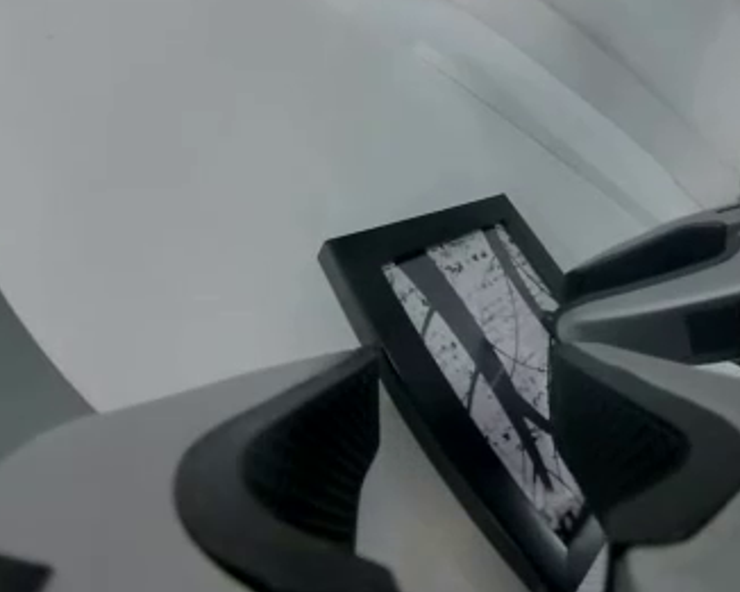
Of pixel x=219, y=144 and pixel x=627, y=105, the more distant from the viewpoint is pixel x=627, y=105.
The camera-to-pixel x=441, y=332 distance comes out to 13 centimetres.
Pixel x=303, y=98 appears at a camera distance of 18 centimetres.
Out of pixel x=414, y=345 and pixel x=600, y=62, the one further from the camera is pixel x=600, y=62.
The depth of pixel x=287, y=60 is 19 centimetres.
